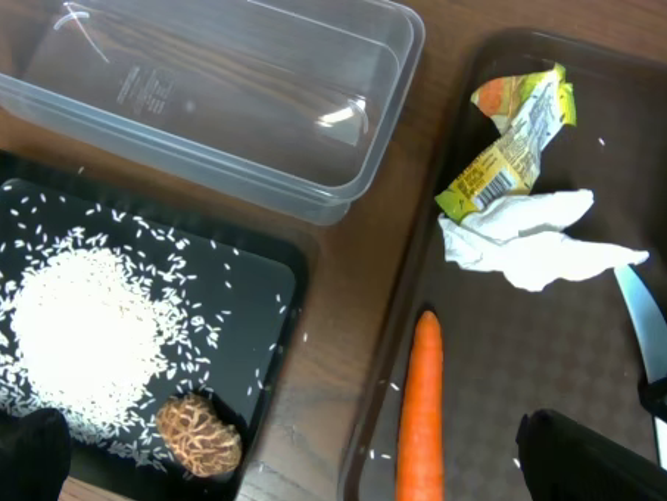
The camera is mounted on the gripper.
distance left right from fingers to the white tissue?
The left-right offset of the white tissue with respect to the end effector is 14.4 centimetres right.
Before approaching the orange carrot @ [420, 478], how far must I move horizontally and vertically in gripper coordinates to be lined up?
The alignment correction needed for the orange carrot @ [420, 478] in the gripper's own frame is 7.8 centimetres right and 18.1 centimetres down.
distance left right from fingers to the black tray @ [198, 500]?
The left-right offset of the black tray @ [198, 500] with respect to the end effector is 6.7 centimetres left.
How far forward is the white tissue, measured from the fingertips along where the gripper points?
Moving straight along its axis, the tool tip reaches the level of the white tissue after 23.0 centimetres.
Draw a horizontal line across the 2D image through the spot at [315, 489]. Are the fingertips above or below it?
In the 2D image, the fingertips are above the spot at [315, 489].
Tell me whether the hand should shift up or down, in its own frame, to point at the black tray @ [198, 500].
In the end effector's frame, pointing straight at the black tray @ [198, 500] requires the gripper to move down.
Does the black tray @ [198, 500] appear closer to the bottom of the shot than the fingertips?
Yes.
